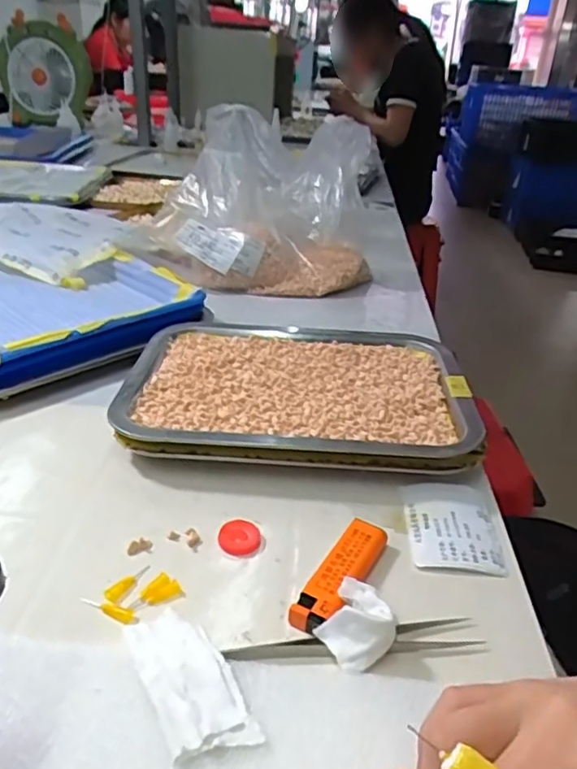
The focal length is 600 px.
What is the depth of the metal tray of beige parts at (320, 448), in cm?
48.3
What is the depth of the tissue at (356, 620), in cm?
29.8
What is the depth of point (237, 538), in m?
0.359
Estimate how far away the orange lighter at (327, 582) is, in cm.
33.2
